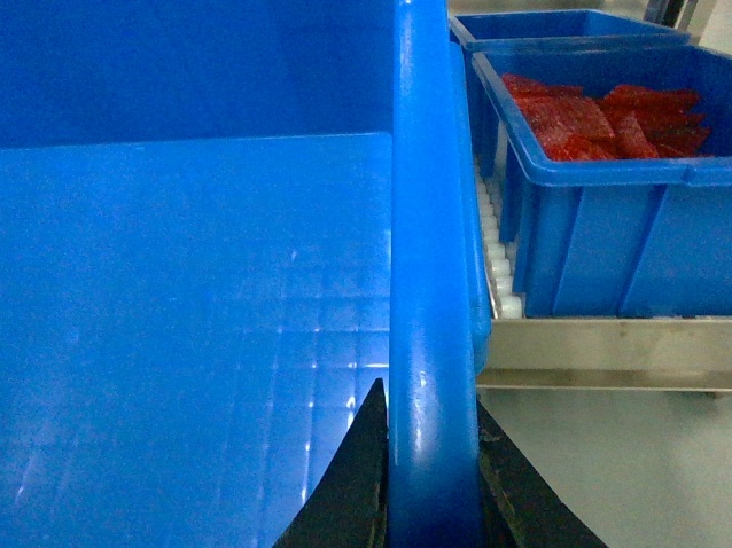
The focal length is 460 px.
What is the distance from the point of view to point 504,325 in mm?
458

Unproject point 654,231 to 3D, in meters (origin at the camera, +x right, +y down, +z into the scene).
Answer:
(0.256, -0.038, 0.401)

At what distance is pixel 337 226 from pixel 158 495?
17.4 centimetres

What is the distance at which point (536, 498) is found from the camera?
66 millimetres

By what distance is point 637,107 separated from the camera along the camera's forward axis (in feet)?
2.29

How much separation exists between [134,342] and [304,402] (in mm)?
110

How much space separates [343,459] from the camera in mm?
74

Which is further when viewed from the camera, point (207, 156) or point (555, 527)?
point (207, 156)

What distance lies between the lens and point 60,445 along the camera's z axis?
0.24 meters

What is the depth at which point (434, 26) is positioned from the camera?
13.9 cm

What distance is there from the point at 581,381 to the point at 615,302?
10.0cm

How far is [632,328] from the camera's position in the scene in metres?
0.45

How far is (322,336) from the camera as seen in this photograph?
25.2cm

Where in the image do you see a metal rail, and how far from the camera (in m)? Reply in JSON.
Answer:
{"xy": [607, 349], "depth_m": 0.470}

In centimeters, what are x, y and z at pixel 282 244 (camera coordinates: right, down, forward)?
(-5.1, -1.8, 28.5)

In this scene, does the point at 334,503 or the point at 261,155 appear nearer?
the point at 334,503

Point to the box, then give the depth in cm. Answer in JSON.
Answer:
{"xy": [193, 320], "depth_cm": 26.7}

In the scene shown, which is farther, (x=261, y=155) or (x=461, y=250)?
(x=261, y=155)

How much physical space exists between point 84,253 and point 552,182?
34.6 cm
